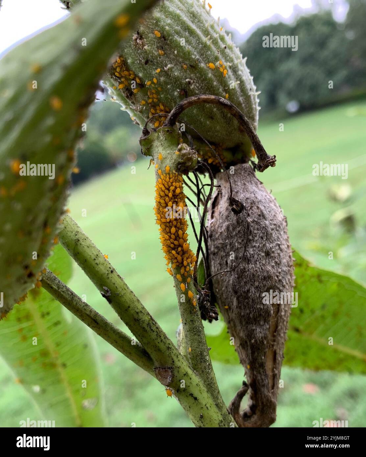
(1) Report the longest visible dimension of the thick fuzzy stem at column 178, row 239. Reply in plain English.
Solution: At full length, the thick fuzzy stem at column 178, row 239 measures close to 0.078 metres.
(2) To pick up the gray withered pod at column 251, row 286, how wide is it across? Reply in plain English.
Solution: The true width of the gray withered pod at column 251, row 286 is 0.025 metres.
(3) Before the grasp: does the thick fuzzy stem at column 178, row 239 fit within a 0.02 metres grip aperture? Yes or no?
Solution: yes
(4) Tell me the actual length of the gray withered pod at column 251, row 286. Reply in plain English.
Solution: The estimate for the length of the gray withered pod at column 251, row 286 is 0.082 metres.
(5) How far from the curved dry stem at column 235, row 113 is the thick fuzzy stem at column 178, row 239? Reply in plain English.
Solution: The distance of the thick fuzzy stem at column 178, row 239 from the curved dry stem at column 235, row 113 is about 0.042 metres.
